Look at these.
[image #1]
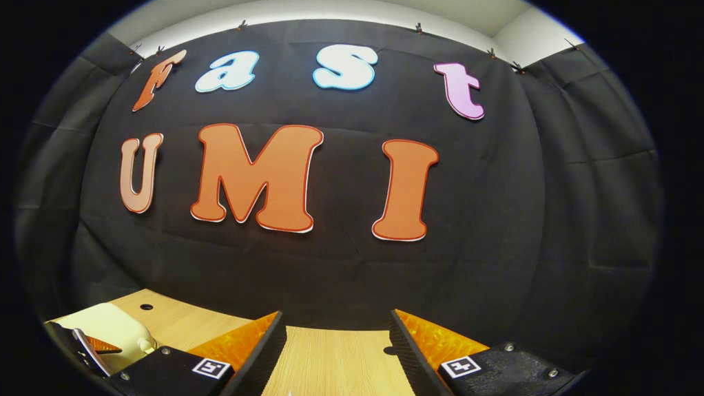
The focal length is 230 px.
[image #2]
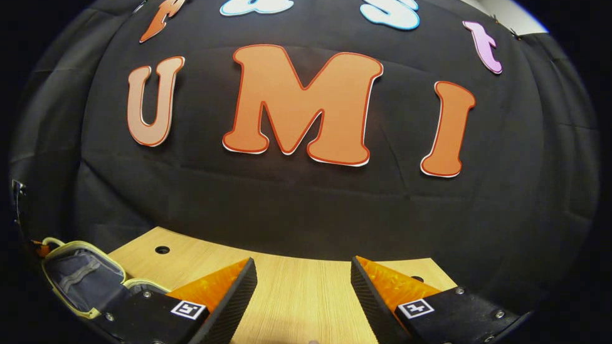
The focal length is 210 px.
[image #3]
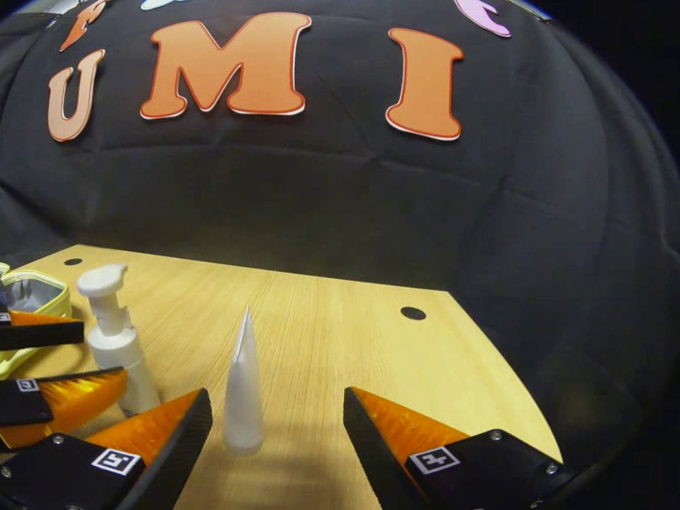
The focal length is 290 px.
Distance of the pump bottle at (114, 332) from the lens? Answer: about 15.1 cm
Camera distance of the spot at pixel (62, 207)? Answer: about 49.4 cm
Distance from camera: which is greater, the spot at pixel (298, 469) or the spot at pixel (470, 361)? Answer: the spot at pixel (470, 361)
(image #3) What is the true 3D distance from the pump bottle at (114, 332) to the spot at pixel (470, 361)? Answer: about 48.4 cm
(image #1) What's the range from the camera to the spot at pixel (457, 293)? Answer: about 59.0 cm
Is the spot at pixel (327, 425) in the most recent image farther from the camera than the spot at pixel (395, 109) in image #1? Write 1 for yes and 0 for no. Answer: 0
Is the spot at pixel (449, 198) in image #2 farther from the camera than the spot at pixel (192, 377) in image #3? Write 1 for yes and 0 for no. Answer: 1
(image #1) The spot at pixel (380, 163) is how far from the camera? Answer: about 55.9 cm
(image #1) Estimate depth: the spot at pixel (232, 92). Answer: about 53.7 cm
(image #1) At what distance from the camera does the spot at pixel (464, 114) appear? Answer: about 57.4 cm
